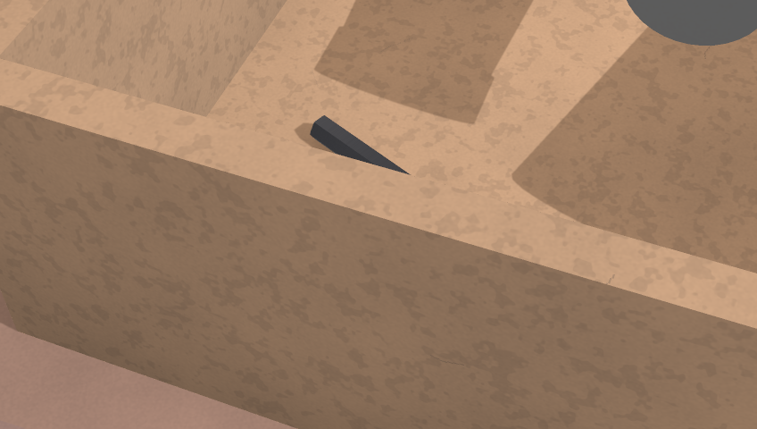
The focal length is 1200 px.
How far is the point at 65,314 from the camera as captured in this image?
25.1cm

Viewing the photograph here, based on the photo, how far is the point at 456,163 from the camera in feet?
0.964

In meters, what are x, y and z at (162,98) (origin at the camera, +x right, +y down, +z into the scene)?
(-0.050, -0.027, 0.279)

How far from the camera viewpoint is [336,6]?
13.11 inches

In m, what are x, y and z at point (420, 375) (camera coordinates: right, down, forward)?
(0.007, 0.029, 0.217)

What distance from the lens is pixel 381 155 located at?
0.288 metres

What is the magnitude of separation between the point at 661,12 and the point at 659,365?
0.086 meters

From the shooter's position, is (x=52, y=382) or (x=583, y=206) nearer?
(x=52, y=382)

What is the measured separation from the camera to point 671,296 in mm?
177

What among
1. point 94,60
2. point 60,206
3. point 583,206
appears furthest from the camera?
point 583,206

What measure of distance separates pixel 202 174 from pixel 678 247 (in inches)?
4.97

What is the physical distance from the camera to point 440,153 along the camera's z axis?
0.971 feet

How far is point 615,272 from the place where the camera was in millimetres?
180

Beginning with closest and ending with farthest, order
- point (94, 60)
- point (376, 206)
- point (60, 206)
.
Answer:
point (376, 206)
point (60, 206)
point (94, 60)

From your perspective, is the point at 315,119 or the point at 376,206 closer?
the point at 376,206

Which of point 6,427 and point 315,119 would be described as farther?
point 315,119

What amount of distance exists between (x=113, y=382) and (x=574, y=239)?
117mm

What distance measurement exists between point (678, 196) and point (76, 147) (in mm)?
147

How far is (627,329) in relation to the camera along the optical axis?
18.5 centimetres

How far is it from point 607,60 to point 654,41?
1.5 cm

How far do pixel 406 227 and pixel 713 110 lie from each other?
0.478 feet

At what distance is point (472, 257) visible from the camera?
186 mm

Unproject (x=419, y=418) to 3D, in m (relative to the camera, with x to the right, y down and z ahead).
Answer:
(0.008, 0.039, 0.228)
